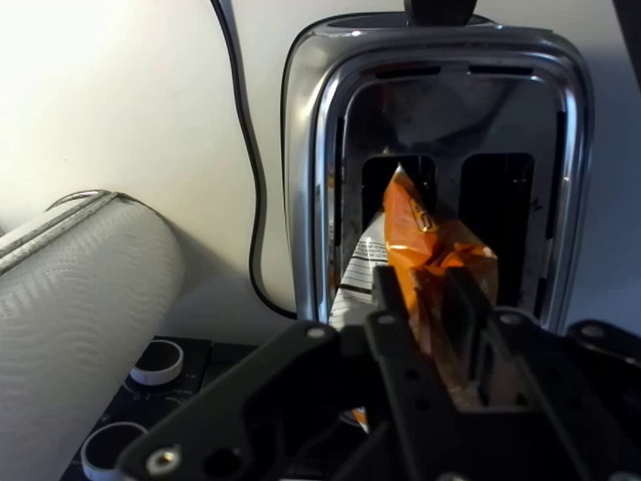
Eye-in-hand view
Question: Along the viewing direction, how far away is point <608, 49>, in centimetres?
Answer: The depth is 38.7 cm.

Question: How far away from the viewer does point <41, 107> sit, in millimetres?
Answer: It's 402 mm away.

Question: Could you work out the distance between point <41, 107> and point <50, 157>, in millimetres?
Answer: Roughly 41 mm in a straight line.

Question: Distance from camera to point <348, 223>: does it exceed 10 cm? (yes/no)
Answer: Yes

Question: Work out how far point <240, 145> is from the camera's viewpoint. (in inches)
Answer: It's about 16.2 in away.

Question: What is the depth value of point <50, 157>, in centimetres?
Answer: Maybe 41.6 cm.

